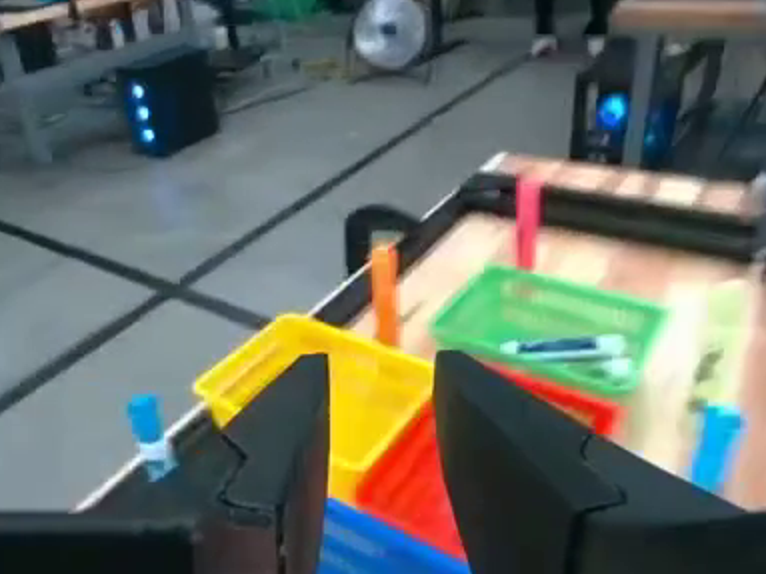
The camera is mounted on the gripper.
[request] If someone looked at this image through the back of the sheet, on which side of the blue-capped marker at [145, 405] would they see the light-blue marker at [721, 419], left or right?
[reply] Left.
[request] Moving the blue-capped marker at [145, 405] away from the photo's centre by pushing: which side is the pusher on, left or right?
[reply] Right.
